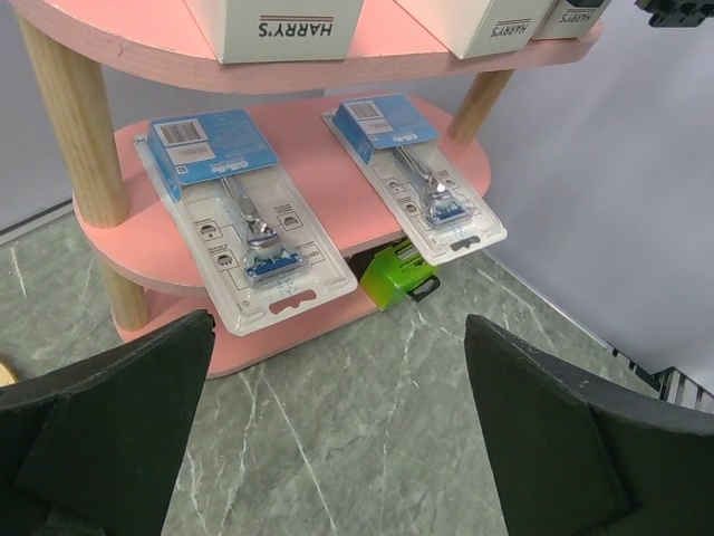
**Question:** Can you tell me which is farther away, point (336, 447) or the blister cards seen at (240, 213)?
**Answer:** That would be point (336, 447).

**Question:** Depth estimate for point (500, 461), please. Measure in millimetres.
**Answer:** It's roughly 112 mm from the lens.

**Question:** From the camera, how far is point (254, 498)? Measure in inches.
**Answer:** Somewhere near 16 in.

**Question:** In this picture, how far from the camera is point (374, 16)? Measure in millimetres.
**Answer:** The depth is 222 mm.

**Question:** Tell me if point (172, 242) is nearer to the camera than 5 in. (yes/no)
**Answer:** no

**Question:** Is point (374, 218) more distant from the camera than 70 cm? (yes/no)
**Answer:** no

